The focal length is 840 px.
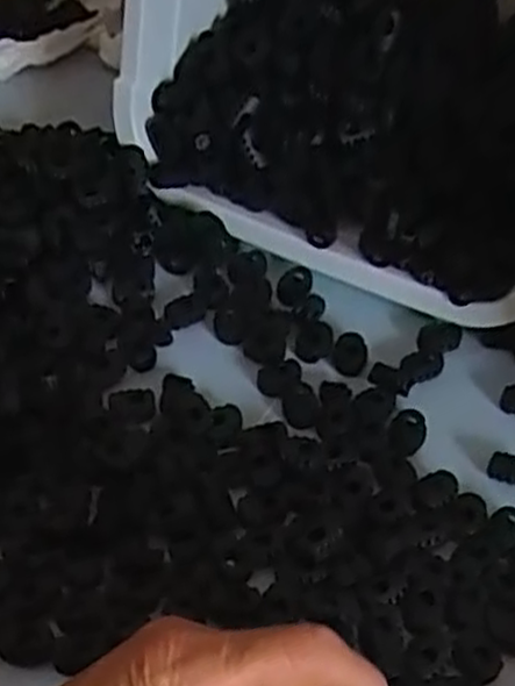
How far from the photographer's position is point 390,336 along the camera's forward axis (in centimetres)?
43.8

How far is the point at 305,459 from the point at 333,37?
0.229 meters

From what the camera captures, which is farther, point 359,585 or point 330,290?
point 330,290

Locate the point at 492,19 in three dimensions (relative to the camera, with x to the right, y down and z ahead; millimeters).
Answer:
(120, -159, 470)

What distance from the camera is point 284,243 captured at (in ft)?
1.531

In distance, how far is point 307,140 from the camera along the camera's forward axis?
0.477 m

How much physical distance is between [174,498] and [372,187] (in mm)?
210

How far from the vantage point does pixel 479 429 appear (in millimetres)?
397

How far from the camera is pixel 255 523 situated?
0.353 metres

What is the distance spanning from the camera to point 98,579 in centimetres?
33.1

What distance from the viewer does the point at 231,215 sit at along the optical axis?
472 millimetres

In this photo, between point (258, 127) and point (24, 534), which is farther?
point (258, 127)

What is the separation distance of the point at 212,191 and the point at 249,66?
0.208 ft

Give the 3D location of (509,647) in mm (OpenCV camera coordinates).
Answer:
(101, 121, 318)

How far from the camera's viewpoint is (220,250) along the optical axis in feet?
1.521

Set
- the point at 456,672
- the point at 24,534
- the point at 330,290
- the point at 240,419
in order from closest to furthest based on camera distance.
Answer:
the point at 456,672 → the point at 24,534 → the point at 240,419 → the point at 330,290

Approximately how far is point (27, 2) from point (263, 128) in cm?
24.8

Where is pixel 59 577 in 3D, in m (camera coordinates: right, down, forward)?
(-0.081, 0.096, 0.331)

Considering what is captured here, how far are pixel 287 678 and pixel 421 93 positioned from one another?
32.7 centimetres

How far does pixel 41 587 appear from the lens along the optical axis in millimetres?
327

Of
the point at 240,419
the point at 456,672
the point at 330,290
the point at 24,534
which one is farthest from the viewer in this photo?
the point at 330,290

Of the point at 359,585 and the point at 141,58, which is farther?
the point at 141,58

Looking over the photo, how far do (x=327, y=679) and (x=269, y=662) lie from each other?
1.9cm
